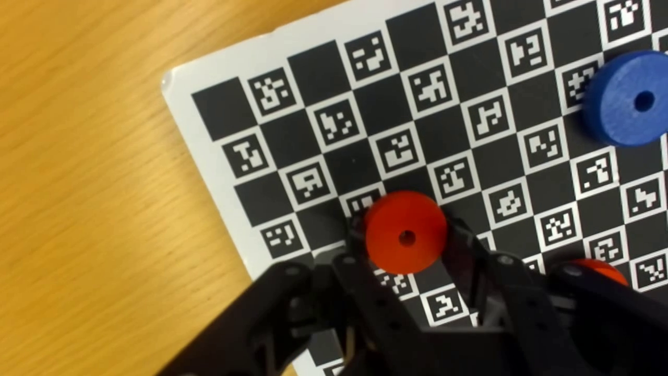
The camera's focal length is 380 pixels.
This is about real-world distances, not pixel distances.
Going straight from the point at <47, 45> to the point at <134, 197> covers 72 mm.
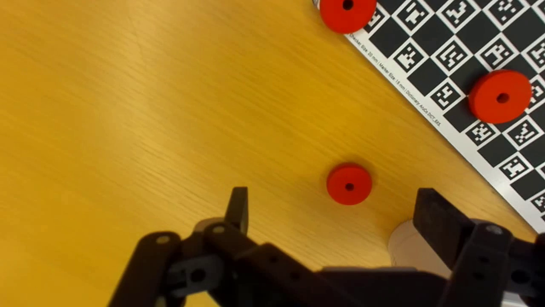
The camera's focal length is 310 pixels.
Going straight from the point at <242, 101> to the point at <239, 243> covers 166 mm.
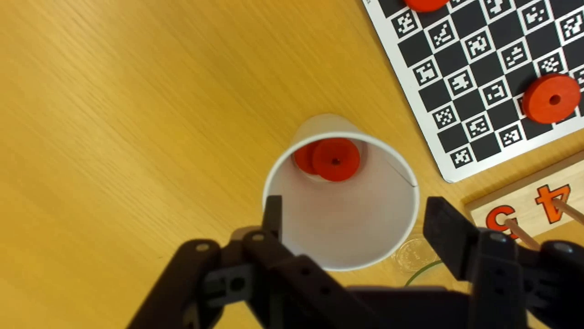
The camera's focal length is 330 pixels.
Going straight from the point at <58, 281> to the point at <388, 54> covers 394 mm.
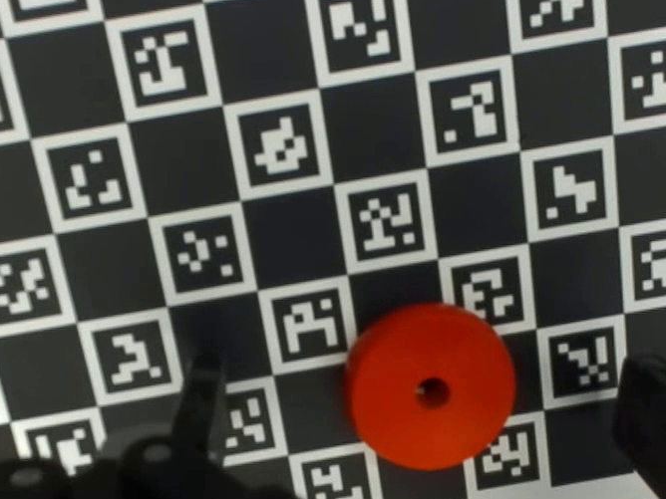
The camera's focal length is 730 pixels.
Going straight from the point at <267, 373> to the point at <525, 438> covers 62 mm.
